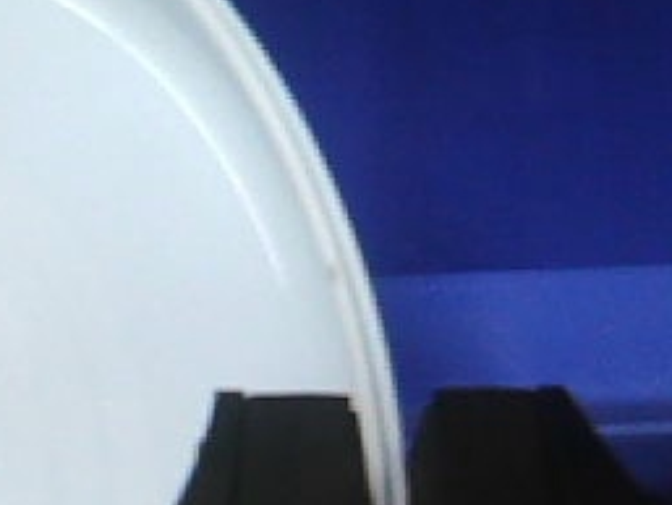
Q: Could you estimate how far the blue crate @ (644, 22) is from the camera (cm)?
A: 43.7 centimetres
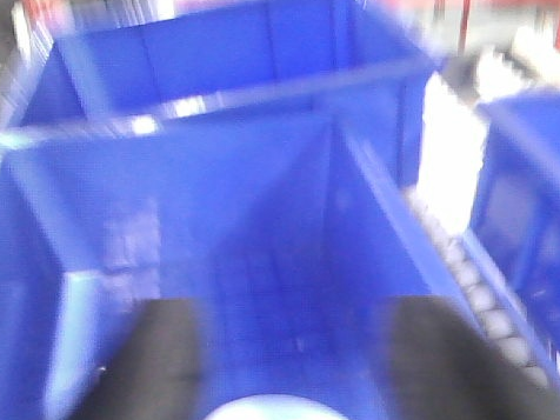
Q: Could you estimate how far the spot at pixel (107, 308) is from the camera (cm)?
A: 62.0 centimetres
